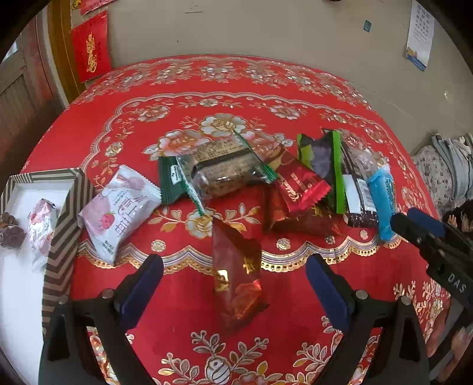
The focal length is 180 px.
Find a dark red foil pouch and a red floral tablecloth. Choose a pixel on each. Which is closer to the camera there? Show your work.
Dark red foil pouch: pixel (236, 275), depth ≈ 9.4 cm
Red floral tablecloth: pixel (236, 98), depth ≈ 26.1 cm
Depths: 9.4 < 26.1
Closer to the camera: dark red foil pouch
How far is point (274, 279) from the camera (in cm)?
13.1
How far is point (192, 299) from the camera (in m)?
0.119
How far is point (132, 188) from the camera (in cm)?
14.5
